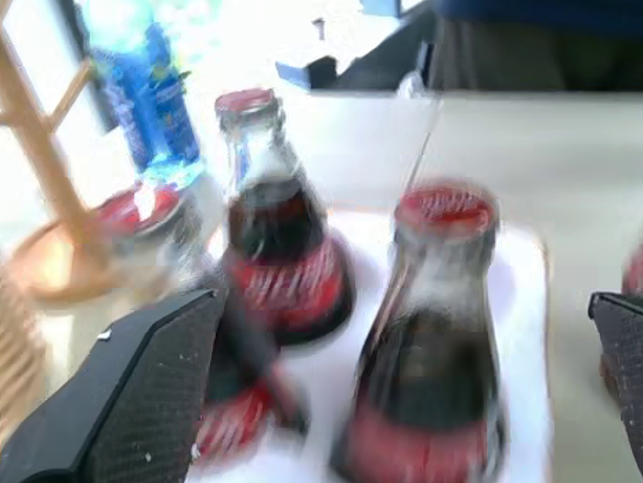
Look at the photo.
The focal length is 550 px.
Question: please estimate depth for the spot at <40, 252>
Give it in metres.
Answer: Around 0.469 m.

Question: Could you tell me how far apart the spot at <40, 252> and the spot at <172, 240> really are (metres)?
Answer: My estimate is 0.354 m.

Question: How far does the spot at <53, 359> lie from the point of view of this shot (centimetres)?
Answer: Roughly 37.1 cm from the viewpoint.

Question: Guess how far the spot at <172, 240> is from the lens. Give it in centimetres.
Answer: About 17.0 cm from the camera.

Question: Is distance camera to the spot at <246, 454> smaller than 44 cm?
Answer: yes

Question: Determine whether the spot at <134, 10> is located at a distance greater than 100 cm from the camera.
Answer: no

